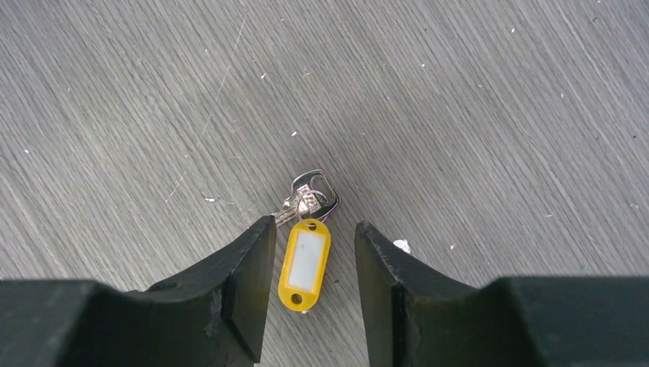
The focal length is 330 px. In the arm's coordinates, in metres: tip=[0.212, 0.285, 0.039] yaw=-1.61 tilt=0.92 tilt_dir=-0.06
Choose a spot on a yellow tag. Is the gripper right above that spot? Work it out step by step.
Yellow tag: pixel (309, 237)
Going straight down, the gripper lands at: (313, 226)
Offset right in the picture ≈ -0.002 m
Offset up in the picture ≈ -0.006 m
Picture right, in the arm's axes = (cos(yaw), sin(yaw)) = (cos(-1.61), sin(-1.61)) = (-0.039, -0.999)
Picture up, in the arm's axes = (-sin(yaw), cos(yaw)) = (0.999, -0.039)
Move = offset right × picture right + offset up × picture up = -0.002 × (-0.039, -0.999) + (-0.006) × (0.999, -0.039) = (-0.006, 0.002) m
New position = tip + move = (0.212, 0.285) + (-0.006, 0.002) = (0.206, 0.287) m
Length of the move = √((-0.006)² + 0.002²) = 0.006 m
Lined up (within 0.02 m)? 0.006 < 0.02, so yes
